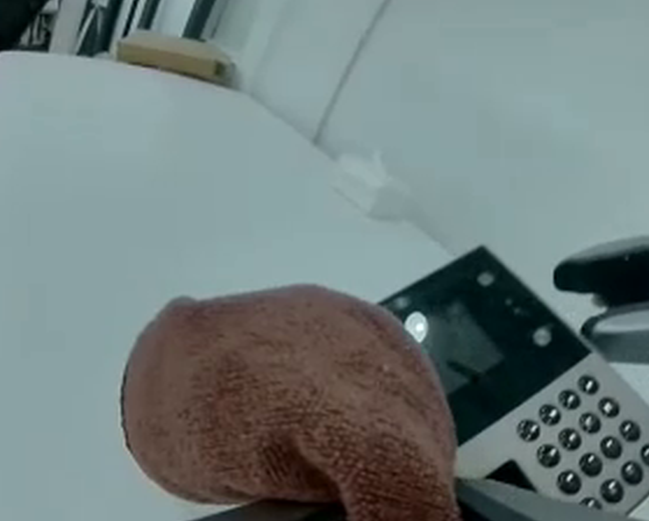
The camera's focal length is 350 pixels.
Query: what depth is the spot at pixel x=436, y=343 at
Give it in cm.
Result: 16.7cm
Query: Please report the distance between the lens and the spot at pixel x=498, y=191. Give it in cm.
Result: 56.9cm
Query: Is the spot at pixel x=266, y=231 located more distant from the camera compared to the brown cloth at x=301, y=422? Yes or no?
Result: yes
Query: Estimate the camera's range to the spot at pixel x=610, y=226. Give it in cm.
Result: 44.2cm
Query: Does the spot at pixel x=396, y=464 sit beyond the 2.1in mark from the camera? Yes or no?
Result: yes
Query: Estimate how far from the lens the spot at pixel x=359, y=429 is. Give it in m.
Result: 0.074m
